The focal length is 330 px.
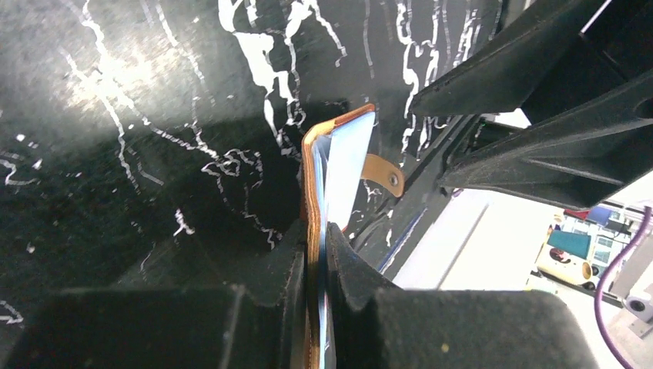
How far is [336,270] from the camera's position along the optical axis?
88 mm

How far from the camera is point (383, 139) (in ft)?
0.919

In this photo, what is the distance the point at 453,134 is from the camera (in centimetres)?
42.5

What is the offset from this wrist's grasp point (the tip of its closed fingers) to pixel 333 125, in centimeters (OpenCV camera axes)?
(0.9, -4.8, 1.1)

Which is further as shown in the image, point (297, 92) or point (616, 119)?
point (297, 92)

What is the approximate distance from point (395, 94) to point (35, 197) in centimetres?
23.8

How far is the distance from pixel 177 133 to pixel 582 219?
3532mm

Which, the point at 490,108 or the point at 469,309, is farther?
the point at 490,108

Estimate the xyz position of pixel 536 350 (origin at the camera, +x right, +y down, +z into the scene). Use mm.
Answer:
(20, 15, 30)

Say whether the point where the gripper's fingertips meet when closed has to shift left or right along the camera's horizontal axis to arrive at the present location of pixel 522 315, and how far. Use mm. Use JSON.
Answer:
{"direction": "right", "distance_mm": 22}

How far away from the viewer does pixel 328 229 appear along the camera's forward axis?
12.8cm

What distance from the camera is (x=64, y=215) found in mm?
113

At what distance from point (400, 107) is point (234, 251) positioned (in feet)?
0.608

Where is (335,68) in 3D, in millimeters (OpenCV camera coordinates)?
(9, -72, 200)

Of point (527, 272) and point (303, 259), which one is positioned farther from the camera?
point (527, 272)

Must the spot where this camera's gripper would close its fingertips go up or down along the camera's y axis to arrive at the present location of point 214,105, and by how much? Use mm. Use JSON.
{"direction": "up", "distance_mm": 53}

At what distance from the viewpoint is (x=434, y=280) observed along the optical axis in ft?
2.147

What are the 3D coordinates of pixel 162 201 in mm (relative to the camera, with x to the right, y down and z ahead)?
(-67, 6, 141)

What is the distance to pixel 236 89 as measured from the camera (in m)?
0.151

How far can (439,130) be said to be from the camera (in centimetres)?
38.3

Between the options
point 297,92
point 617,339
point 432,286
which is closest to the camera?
point 297,92

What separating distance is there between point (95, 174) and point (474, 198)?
694 mm

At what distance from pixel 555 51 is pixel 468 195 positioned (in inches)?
19.28

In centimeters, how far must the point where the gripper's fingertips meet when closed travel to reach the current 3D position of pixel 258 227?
5.6

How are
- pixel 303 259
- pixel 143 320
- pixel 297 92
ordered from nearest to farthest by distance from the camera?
pixel 143 320 → pixel 303 259 → pixel 297 92

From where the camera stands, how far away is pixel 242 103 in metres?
0.156

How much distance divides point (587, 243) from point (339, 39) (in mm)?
3263
